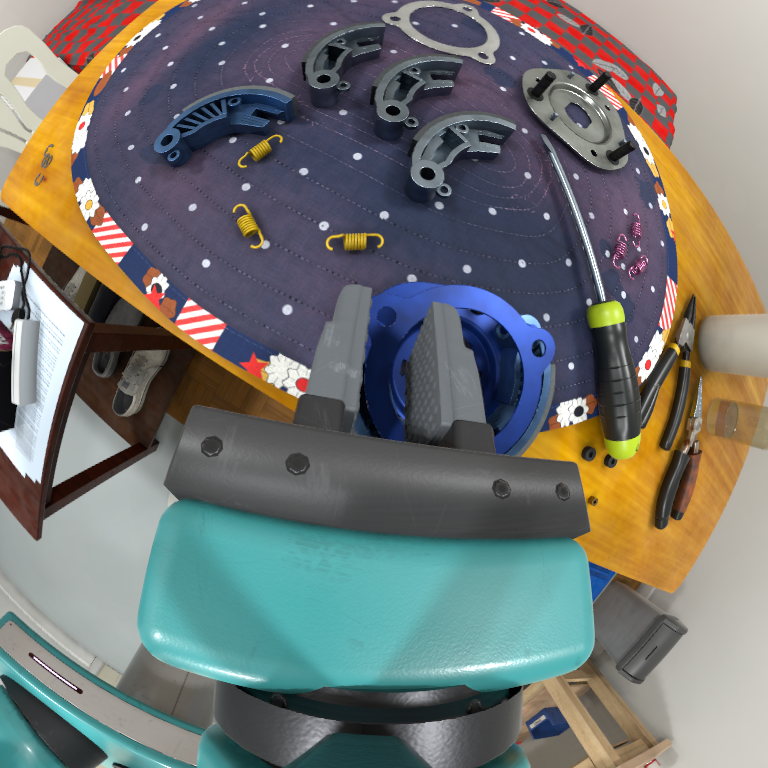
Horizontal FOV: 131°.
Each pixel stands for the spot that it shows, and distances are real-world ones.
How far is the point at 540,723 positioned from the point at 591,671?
0.383 m

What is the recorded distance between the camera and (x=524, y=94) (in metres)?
0.166

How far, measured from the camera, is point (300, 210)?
0.169 m

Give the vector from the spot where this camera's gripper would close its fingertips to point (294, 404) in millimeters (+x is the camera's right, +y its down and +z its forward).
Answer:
(-53, 32, 54)

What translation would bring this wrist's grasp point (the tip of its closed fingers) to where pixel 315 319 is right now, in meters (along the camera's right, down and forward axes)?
(-0.040, -0.014, 0.047)

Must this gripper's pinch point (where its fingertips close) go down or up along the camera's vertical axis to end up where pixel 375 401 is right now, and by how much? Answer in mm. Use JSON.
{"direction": "down", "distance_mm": 28}

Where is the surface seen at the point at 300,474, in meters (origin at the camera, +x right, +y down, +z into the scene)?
(-0.016, 0.017, 0.061)

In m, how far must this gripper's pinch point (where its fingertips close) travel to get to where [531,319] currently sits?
0.081

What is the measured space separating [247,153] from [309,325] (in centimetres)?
11.4

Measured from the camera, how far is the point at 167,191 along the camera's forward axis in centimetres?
15.6

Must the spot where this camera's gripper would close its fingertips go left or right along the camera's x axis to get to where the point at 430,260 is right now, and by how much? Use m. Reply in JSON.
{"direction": "right", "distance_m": 0.024}

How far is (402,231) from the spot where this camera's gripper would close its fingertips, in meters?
0.081

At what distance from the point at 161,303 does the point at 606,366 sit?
275 millimetres

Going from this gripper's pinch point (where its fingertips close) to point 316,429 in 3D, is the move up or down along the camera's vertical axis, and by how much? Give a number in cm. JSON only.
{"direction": "down", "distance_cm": 3.0}

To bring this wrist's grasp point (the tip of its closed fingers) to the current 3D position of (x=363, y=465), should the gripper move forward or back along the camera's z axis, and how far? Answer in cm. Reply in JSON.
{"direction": "back", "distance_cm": 6.5}

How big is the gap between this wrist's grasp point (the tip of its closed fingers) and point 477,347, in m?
0.075

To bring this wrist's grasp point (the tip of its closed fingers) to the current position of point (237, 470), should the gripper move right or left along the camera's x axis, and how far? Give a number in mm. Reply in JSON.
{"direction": "left", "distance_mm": 30}

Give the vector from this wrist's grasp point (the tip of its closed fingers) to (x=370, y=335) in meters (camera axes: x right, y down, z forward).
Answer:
(-0.009, -0.001, 0.015)

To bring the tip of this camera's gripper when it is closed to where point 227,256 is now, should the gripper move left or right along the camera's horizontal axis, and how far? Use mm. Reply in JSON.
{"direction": "left", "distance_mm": 91}

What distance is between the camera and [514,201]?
182mm
